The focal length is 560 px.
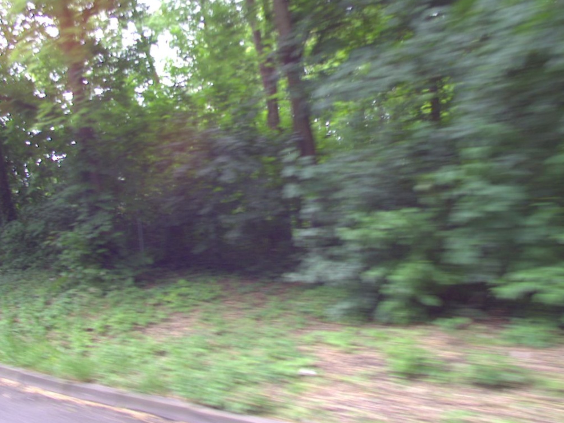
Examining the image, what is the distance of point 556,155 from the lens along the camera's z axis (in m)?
6.63

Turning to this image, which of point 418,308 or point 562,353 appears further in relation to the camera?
point 418,308

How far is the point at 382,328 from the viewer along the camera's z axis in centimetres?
681

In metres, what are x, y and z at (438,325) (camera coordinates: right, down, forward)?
(1.72, 1.25, 6.47)

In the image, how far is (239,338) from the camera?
7054 mm

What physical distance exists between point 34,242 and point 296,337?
1066cm

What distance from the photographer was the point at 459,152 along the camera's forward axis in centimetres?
801

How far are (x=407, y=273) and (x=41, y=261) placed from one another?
414 inches

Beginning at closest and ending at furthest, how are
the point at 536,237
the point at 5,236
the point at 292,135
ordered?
the point at 536,237
the point at 292,135
the point at 5,236

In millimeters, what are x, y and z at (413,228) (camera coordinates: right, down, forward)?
(1421, 190, 6434)

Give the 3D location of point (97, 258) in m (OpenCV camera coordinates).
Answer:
(-3.63, 0.87, 10.55)

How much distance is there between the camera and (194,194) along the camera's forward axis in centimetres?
1293

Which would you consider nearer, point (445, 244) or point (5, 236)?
point (445, 244)

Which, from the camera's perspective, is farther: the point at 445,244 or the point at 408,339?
the point at 445,244

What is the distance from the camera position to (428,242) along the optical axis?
674cm

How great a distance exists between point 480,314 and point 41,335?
6233 mm

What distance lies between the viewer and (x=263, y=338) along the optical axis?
23.5 ft

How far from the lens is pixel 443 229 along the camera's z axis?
6.83 m

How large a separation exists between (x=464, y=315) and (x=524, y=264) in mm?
969

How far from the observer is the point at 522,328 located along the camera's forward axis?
244 inches

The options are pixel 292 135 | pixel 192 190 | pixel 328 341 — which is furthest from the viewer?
pixel 192 190

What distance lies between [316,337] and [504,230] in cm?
230

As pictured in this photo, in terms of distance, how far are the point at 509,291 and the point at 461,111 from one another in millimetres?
2175
